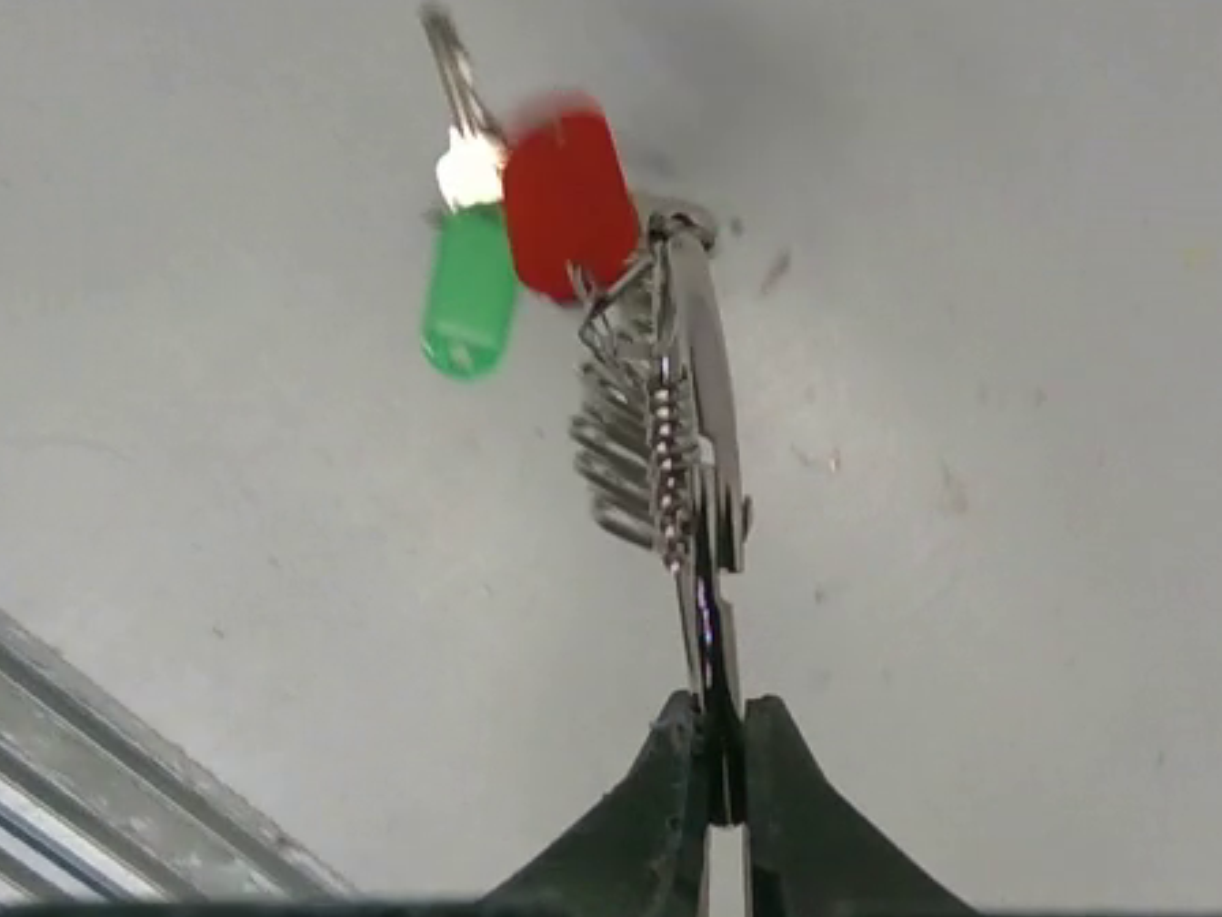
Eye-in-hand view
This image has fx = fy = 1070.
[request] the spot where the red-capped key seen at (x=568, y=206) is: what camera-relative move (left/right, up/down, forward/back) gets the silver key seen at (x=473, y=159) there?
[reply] right: 3.9 cm, down: 4.4 cm, back: 8.9 cm
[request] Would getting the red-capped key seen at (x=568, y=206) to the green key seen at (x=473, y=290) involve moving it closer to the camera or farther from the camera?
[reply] farther
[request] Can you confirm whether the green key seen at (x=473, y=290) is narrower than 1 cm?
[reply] no
